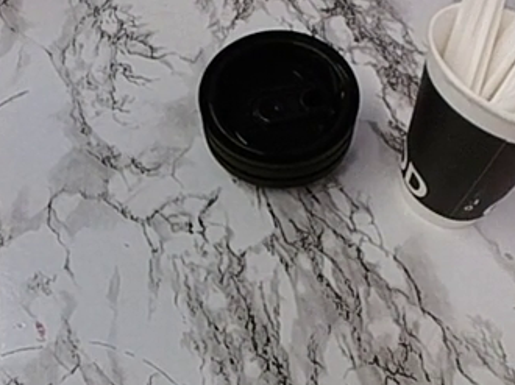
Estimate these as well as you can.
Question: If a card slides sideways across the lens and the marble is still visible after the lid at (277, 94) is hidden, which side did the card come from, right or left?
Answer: right

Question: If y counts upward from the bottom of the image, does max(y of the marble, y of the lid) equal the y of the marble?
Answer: no

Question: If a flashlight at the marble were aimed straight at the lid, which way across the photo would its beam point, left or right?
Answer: right

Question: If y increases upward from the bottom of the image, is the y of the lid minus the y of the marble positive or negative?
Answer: positive

